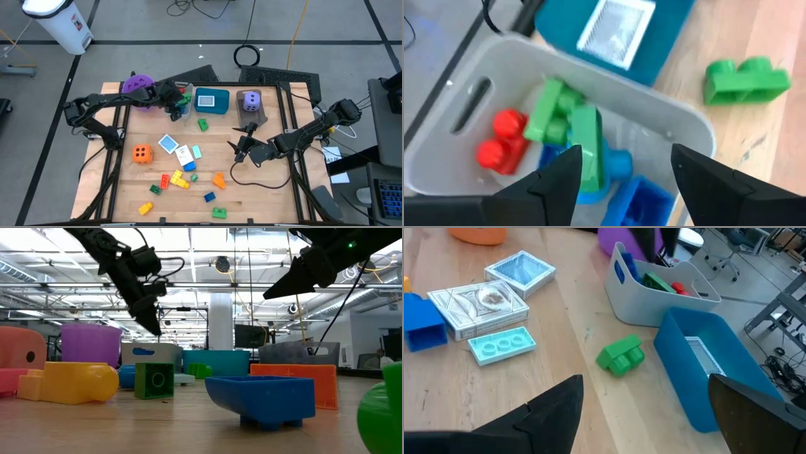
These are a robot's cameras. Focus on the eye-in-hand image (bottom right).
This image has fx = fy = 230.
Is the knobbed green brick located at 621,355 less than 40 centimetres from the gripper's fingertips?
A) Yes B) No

A) Yes

